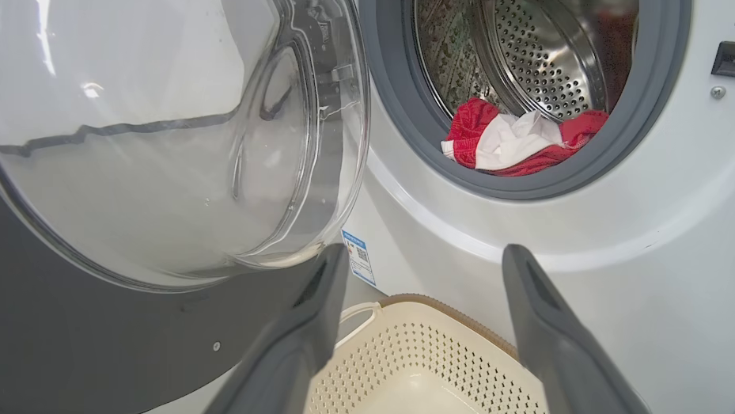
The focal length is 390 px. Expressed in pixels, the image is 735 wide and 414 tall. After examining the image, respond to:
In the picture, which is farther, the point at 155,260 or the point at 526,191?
the point at 526,191

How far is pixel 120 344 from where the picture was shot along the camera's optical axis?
0.268 meters

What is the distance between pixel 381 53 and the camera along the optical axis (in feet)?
1.546

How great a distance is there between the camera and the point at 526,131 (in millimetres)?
450

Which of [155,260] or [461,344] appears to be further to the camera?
[461,344]

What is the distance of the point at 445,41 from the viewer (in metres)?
0.692

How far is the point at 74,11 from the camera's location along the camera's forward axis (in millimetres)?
199

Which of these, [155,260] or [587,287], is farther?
[587,287]

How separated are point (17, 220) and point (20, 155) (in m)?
0.035

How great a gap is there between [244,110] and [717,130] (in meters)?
0.329

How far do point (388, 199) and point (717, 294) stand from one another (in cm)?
39.0

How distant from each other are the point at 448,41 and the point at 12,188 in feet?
2.159

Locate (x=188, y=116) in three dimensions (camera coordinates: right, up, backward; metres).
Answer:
(-0.104, 0.052, -0.242)

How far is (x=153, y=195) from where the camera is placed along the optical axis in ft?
0.790

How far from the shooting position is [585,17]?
596mm

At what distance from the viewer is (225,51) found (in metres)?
0.254

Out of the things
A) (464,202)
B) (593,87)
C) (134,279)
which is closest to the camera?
(134,279)

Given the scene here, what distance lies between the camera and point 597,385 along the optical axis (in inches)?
2.36

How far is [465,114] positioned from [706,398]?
41.2 cm

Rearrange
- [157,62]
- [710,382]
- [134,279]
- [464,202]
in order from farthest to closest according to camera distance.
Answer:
1. [464,202]
2. [710,382]
3. [134,279]
4. [157,62]

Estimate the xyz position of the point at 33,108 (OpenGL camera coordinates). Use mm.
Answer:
(-154, 45, -193)

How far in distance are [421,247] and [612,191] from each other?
27.9 centimetres

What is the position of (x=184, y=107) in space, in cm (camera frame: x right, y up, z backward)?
(-10.5, 5.7, -24.0)
